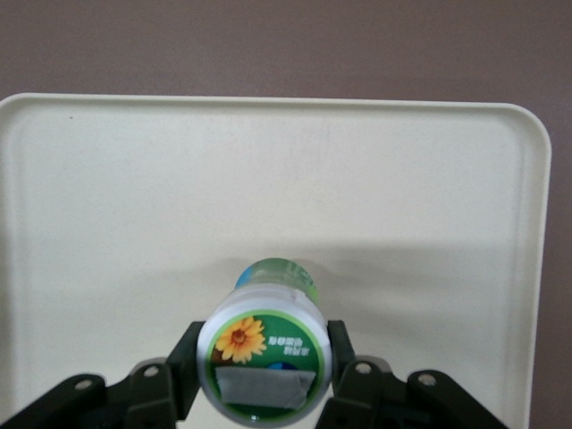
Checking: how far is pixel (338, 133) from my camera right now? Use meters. 0.241 meters
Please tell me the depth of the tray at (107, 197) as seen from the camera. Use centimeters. 24.7 centimeters
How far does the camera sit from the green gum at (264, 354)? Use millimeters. 131 millimeters
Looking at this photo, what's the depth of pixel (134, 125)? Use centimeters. 24.3 centimeters
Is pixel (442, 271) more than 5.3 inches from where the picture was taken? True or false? true
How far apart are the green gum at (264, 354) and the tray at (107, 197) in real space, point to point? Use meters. 0.181 meters
